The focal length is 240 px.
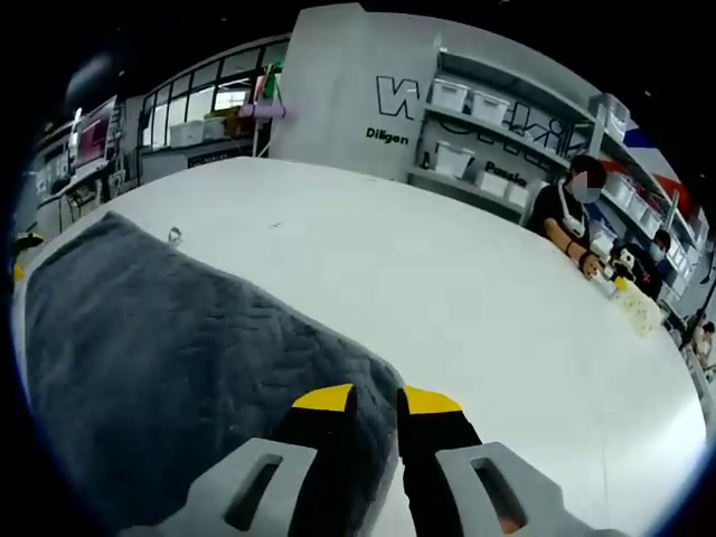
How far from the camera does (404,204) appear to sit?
0.567 meters

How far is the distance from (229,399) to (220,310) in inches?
3.49

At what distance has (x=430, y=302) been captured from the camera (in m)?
0.255

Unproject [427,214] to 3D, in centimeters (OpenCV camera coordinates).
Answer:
(13.0, -15.3, 53.1)

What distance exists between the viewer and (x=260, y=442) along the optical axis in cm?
5.8

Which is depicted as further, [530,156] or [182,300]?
[530,156]

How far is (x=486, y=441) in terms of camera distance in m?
0.129

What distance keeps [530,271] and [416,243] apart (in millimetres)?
251

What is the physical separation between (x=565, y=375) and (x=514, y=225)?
654mm

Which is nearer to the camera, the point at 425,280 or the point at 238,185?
the point at 425,280

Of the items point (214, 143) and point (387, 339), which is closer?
point (387, 339)

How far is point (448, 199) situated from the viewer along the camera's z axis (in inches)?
29.09

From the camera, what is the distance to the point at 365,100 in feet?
6.464

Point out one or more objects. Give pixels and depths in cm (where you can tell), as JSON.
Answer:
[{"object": "towel", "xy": [144, 358]}, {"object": "table", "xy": [481, 292], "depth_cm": 29.5}]

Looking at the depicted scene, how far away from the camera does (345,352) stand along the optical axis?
0.577 feet

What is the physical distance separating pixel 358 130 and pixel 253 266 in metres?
2.499

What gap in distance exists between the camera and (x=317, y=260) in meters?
0.282

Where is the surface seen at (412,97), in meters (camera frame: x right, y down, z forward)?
(0.405, -1.856, 1.866)
